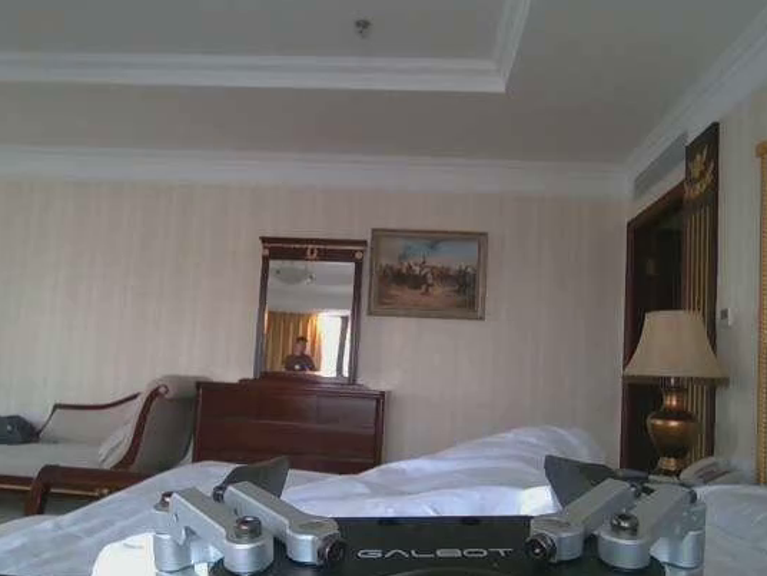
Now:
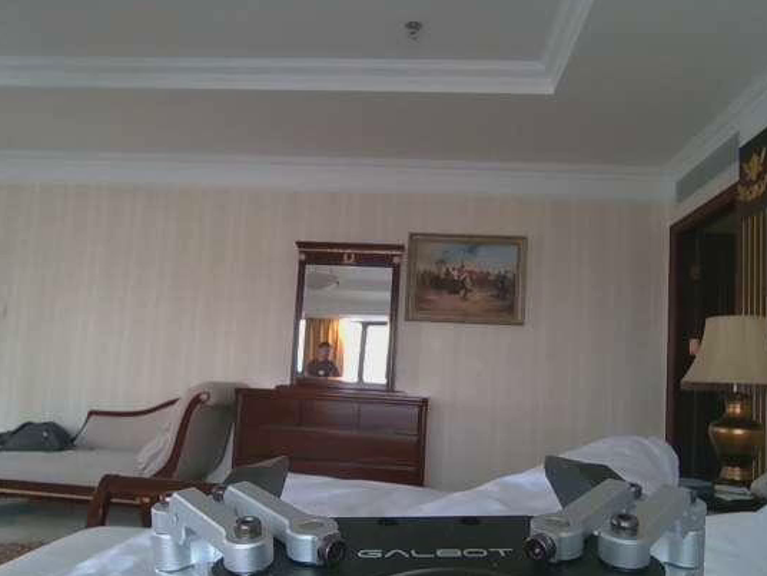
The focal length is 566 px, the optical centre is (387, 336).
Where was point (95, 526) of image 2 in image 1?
[32, 515]
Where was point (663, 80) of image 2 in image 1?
[609, 80]
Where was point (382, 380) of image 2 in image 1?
[344, 373]
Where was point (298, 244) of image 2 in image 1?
[262, 239]
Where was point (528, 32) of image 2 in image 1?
[476, 31]
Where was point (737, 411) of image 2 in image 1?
[673, 404]
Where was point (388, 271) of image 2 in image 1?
[351, 266]
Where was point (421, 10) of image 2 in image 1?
[369, 8]
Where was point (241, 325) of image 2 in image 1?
[205, 320]
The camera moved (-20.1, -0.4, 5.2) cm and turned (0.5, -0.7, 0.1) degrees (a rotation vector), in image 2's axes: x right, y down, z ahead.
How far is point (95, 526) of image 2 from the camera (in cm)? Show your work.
In image 1: (32, 515)
Lens distortion: small
Without the rotation = (32, 515) rotated by (-0.5, 0.7, -0.1) degrees = (41, 520)
Shift in x = 41 - 95 = -54 px
Pixels from centre = 41 - 387 = -346 px
Depth = (focal length * move right - pixels from centre * move ahead) / shift = (566 * (-20.1) - (-346) * 5.2) / (-54) = (-11376.6 - (-1799.2)) / (-54) = -9577.4 / (-54) = 177.4 cm
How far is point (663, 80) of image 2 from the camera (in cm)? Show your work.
In image 1: (609, 80)
Lens distortion: small
Without the rotation = (609, 80) rotated by (-0.5, 0.7, -0.1) degrees = (616, 84)
Shift in x = 616 - 663 = -47 px
Pixels from centre = 616 - 387 = 229 px
Depth = (focal length * move right - pixels from centre * move ahead) / shift = (566 * (-20.1) - 229 * 5.2) / (-47) = (-11376.6 - 1190.8) / (-47) = -12567.4 / (-47) = 267.4 cm
